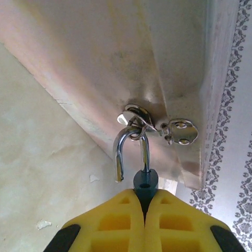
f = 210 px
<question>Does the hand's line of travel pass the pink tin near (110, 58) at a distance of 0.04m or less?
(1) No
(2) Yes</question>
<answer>(1) No</answer>
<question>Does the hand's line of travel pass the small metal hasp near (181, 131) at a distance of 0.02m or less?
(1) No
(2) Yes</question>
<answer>(1) No</answer>
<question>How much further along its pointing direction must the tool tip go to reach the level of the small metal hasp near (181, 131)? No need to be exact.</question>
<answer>0.01m.</answer>
